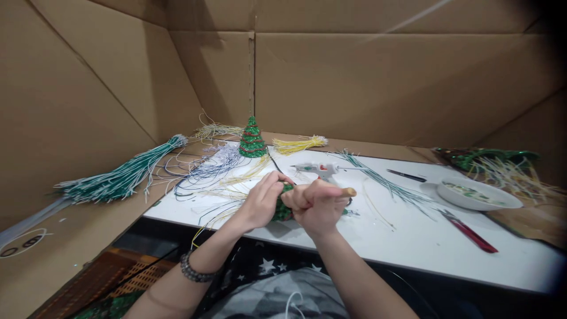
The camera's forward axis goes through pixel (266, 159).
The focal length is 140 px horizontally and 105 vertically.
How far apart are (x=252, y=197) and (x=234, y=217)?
0.05 meters

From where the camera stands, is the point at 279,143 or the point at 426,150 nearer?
the point at 279,143

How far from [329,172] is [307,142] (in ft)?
0.88

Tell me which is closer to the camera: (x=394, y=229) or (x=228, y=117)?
(x=394, y=229)

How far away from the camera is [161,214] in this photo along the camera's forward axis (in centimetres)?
27.5

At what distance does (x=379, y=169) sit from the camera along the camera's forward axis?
46.1 centimetres

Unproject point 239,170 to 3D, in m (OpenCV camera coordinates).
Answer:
(-0.078, 0.042, 0.410)

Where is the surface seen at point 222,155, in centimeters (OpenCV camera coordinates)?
(-14.7, -2.0, 47.9)

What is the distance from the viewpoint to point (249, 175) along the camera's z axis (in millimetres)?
394

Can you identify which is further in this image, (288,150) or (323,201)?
(288,150)

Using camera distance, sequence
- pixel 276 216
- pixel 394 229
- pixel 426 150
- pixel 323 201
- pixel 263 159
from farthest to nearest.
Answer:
pixel 426 150
pixel 263 159
pixel 394 229
pixel 276 216
pixel 323 201

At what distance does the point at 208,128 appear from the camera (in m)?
0.67

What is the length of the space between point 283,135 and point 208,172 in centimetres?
43.1

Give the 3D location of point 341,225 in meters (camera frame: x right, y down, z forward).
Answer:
(0.148, 0.172, 0.277)

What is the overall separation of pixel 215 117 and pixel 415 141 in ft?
3.08

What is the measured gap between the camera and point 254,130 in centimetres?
43.6

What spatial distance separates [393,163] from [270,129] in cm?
51.9

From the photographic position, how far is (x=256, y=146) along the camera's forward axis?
466 mm

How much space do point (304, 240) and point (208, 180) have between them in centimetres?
27.3

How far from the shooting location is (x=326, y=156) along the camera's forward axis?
0.52m

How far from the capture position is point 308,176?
403mm

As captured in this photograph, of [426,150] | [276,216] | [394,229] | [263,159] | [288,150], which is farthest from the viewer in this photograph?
[426,150]

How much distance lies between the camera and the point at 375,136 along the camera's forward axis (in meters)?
0.66
